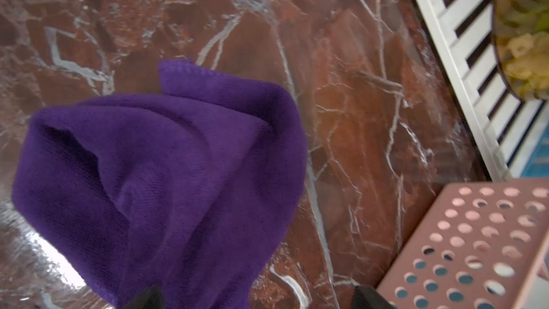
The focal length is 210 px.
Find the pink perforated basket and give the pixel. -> <468, 261>
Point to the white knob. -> white knob not visible
